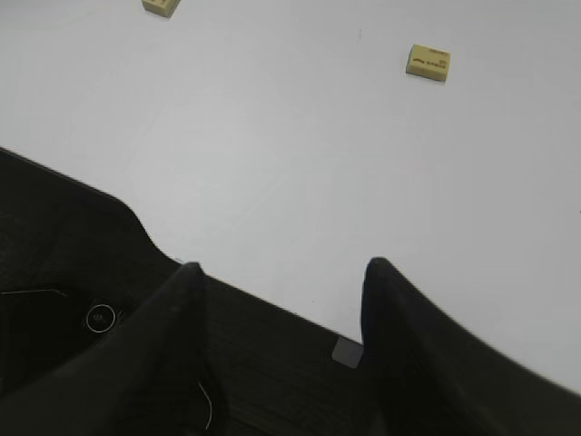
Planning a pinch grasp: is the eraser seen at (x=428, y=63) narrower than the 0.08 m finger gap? Yes.
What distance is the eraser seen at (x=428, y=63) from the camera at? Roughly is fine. 0.36 m.
